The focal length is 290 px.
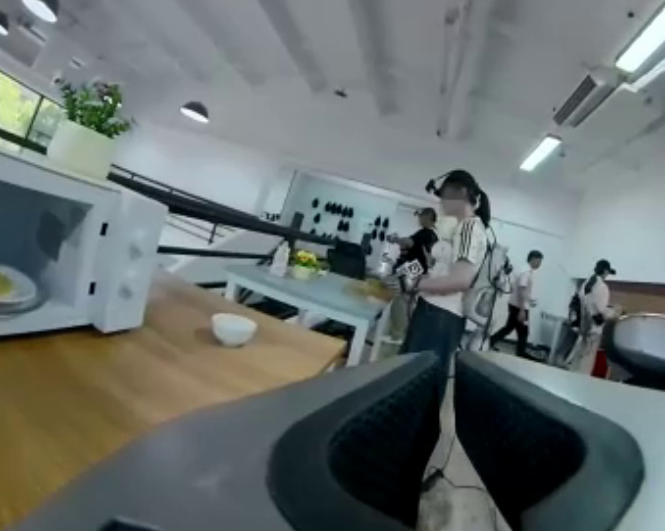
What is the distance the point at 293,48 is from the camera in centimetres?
395.7

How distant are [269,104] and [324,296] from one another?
518.9 centimetres

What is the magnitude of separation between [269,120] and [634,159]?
6.289 meters

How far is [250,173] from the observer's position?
5.741 meters

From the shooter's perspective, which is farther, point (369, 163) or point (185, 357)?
point (369, 163)

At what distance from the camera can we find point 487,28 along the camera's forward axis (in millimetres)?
2037

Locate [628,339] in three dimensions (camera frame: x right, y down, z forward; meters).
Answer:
(0.135, 0.045, 0.097)

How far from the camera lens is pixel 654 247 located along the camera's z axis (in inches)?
82.98

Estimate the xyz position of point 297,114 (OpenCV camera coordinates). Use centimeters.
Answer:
(-80.0, -279.5, 537.0)

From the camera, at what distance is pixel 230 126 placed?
571.8 cm

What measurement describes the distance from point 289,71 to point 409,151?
2.615 metres

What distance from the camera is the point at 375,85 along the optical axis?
404.0 cm

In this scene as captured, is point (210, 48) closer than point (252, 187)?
Yes

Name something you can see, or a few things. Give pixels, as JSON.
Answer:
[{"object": "microwave", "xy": [24, 236]}]

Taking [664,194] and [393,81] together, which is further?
[393,81]

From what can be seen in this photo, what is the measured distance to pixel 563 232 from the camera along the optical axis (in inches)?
160.17

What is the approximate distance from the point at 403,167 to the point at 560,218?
300.8 centimetres

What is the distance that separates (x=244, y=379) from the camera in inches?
22.51
